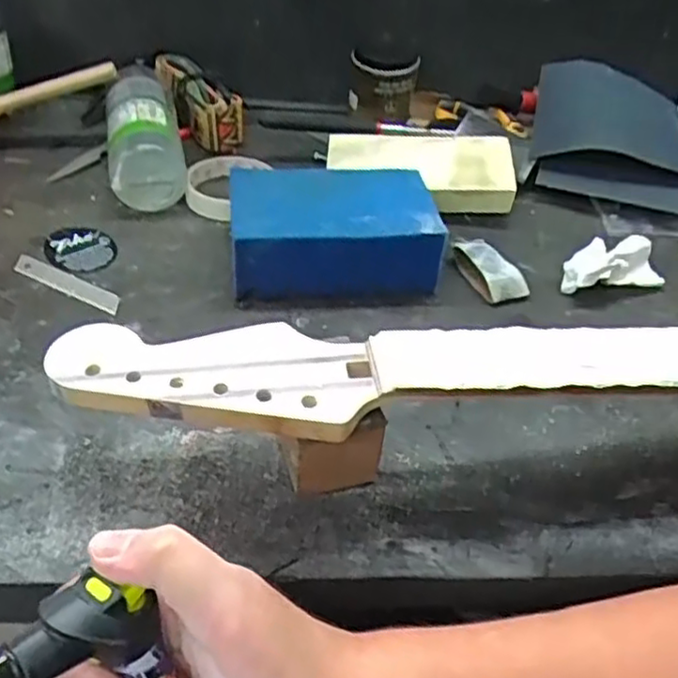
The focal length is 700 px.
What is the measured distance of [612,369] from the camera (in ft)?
1.299

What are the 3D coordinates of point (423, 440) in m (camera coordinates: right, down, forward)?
(0.054, 0.065, 0.447)

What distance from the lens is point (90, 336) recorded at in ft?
1.293

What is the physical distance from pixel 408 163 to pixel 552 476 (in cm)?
35.2

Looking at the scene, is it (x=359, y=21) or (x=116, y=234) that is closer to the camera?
(x=116, y=234)

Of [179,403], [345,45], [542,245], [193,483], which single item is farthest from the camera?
[345,45]

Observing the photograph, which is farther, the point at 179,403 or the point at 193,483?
the point at 193,483

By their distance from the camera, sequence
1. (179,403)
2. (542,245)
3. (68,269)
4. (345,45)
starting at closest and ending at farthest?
(179,403) → (68,269) → (542,245) → (345,45)

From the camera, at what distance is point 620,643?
0.342 metres

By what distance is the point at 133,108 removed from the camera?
24.68 inches

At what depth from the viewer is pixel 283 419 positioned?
358 mm

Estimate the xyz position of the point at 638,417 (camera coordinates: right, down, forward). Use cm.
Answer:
(20.1, 5.3, 47.1)

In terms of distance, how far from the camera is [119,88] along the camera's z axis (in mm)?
669

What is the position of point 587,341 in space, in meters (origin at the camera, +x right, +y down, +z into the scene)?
(0.146, 0.001, 0.412)

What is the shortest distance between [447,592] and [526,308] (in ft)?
0.805

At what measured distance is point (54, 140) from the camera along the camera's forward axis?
0.727 meters

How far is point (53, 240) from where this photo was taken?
583mm

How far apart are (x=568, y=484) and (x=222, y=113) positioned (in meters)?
0.490

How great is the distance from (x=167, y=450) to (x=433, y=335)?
17.4 cm

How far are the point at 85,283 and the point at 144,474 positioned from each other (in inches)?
7.88

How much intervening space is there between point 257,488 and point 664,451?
261 mm

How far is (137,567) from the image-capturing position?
272 millimetres
